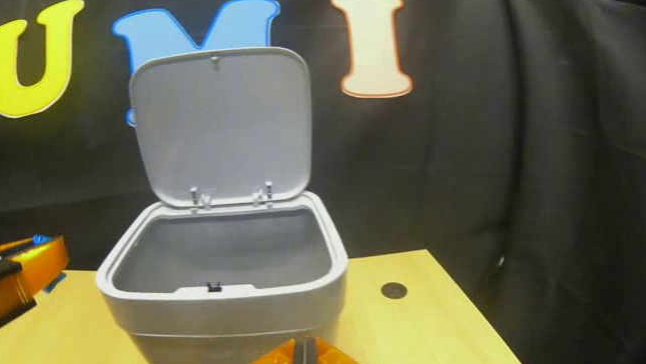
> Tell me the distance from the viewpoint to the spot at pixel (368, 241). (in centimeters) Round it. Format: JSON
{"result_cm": 76}
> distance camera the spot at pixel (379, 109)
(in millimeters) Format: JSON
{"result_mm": 669}
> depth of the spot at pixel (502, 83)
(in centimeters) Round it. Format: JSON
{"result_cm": 69}
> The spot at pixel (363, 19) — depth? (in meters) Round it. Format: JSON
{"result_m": 0.60}
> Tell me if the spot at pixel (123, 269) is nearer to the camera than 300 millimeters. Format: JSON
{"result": true}
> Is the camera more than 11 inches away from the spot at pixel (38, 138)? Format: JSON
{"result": true}
